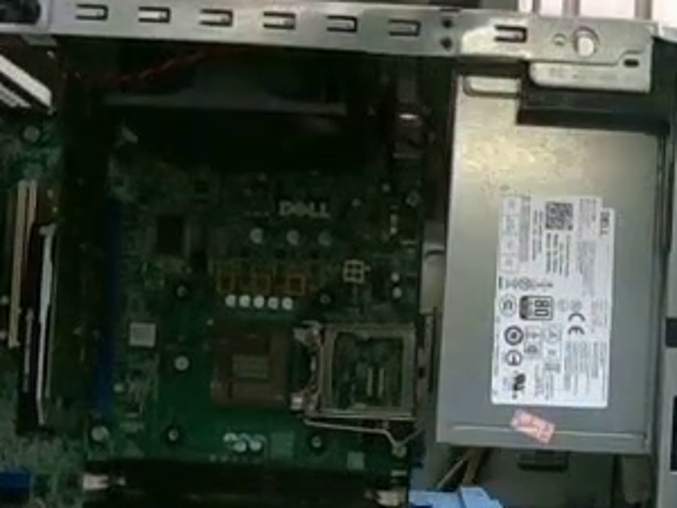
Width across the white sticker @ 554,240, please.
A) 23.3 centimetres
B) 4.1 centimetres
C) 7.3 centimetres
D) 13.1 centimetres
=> B
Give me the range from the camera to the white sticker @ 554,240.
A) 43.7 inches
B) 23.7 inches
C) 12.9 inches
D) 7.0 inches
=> C
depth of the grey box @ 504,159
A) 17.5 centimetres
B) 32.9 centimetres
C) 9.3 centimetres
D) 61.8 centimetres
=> B
